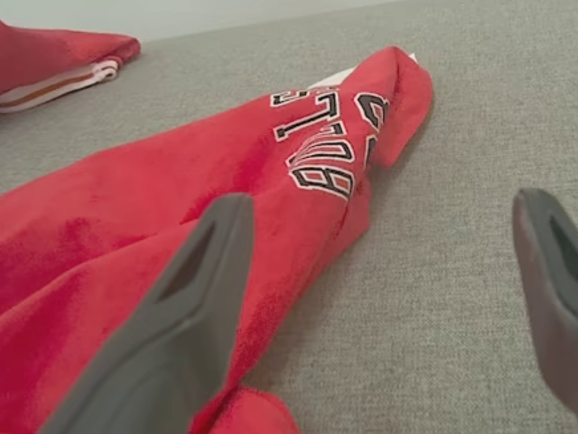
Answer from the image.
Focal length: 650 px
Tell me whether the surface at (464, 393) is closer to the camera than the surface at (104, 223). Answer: yes
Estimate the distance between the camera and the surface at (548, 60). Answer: Around 11.8 inches.
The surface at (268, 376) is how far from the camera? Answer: 8.1 inches or so.
